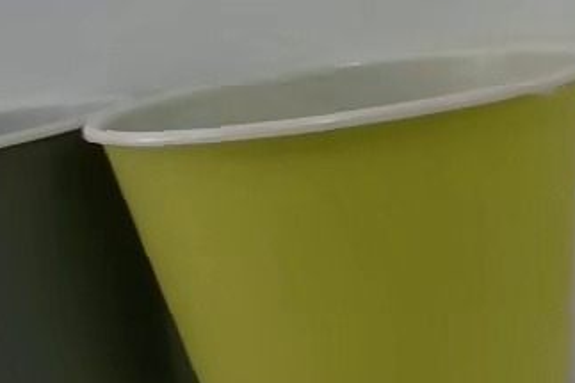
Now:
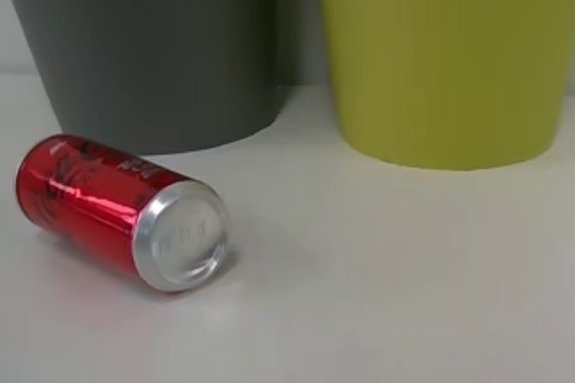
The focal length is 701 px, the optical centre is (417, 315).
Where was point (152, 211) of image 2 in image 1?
out of view
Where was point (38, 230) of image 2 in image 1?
out of view
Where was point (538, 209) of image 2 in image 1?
out of view
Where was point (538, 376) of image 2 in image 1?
out of view
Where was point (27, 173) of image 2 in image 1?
out of view
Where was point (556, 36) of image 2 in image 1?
out of view
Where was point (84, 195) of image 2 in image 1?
out of view
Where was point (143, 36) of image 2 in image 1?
out of view
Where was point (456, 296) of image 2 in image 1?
out of view
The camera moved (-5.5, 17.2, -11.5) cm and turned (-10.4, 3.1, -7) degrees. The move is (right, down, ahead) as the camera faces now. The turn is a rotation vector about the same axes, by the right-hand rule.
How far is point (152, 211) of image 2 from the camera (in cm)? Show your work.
Same point in image 1: out of view, so can't triangulate
Depth ≈ 29.6 cm
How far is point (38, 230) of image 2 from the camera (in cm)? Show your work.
Same point in image 1: out of view, so can't triangulate
Depth ≈ 37.9 cm
